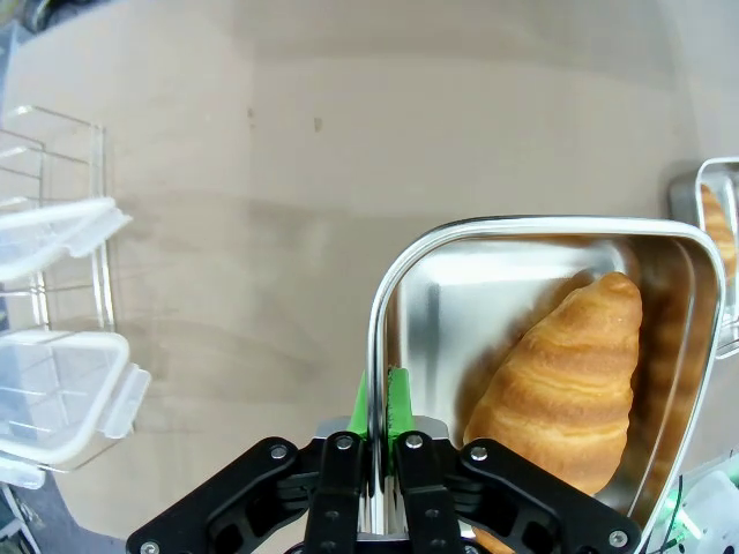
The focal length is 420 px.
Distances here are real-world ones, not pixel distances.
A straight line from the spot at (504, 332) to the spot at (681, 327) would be 8.1 centimeters long.
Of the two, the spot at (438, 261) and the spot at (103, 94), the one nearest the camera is the spot at (438, 261).
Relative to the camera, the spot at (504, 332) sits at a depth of 17.1 centimeters.
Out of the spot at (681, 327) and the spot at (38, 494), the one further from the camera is the spot at (38, 494).
